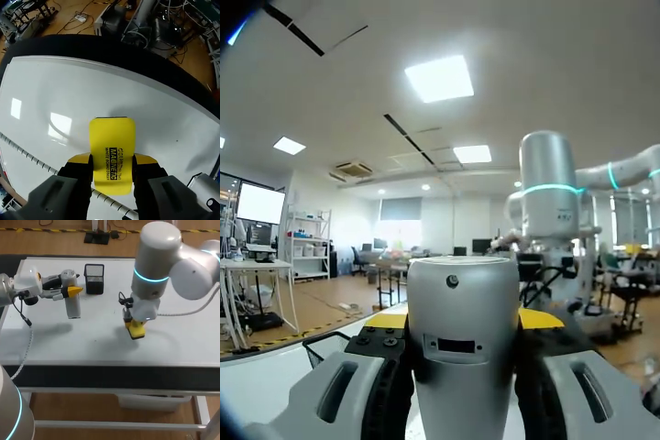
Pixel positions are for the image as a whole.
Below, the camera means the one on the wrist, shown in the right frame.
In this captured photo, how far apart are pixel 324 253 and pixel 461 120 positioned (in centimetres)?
437.1

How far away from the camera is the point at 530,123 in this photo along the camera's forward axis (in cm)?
220.4

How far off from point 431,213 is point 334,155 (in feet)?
10.035

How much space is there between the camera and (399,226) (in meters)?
5.628

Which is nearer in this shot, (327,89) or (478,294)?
(478,294)

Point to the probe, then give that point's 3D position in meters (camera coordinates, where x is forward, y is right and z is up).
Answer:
(463, 335), at (0.067, 0.008, -0.046)

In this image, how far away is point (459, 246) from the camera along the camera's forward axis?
5169 mm

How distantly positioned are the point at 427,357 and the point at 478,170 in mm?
4112

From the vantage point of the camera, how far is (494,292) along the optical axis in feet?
0.232

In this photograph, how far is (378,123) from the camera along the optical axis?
2456 millimetres

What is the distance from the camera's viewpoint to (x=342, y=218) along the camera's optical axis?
5.244 metres

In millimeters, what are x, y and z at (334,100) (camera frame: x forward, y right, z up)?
(1812, -1372, 1469)

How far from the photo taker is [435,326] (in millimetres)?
71

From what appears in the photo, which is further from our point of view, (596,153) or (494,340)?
(596,153)

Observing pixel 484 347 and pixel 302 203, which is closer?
pixel 484 347

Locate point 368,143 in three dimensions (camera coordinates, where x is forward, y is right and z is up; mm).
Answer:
(2998, -1265, 1301)

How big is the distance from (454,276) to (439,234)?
526.5cm

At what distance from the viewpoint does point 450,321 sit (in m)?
0.069
